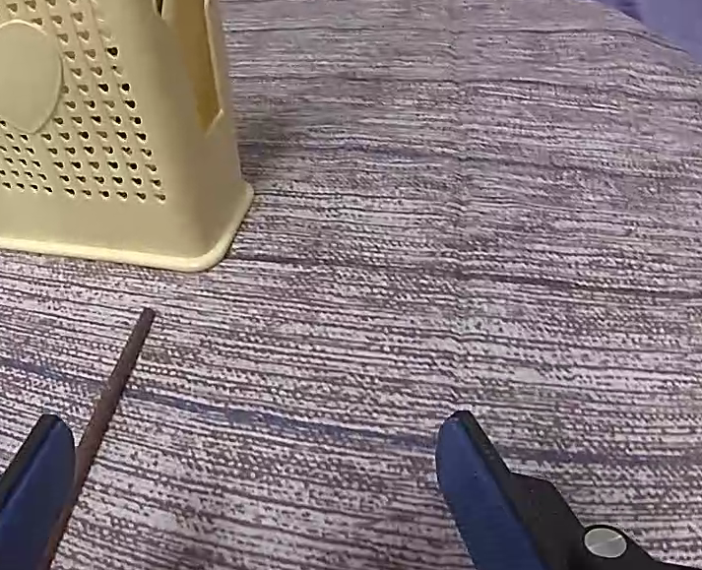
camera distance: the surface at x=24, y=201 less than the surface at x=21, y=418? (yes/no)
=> no
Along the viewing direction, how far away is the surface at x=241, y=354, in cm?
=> 21.6
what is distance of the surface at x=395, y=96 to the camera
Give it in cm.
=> 34.2
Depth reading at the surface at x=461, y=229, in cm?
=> 25.8
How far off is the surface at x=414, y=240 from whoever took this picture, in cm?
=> 25.6
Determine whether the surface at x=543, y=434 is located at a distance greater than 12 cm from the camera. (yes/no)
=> yes
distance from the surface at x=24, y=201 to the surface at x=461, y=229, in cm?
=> 19.6
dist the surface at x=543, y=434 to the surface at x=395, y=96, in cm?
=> 22.4
